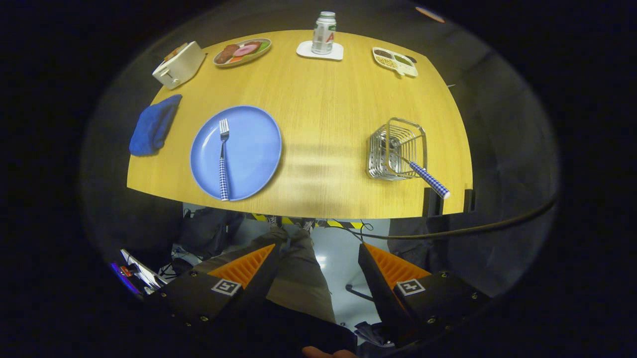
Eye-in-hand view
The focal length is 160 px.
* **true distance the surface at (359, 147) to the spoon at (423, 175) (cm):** 15.4
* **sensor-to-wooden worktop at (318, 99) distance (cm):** 32.5
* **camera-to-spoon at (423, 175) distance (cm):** 21.6
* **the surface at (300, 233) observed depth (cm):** 108.7
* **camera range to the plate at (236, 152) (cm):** 29.8
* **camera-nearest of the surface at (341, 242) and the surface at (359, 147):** surface at (359, 147)
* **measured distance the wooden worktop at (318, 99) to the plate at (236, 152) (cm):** 22.6
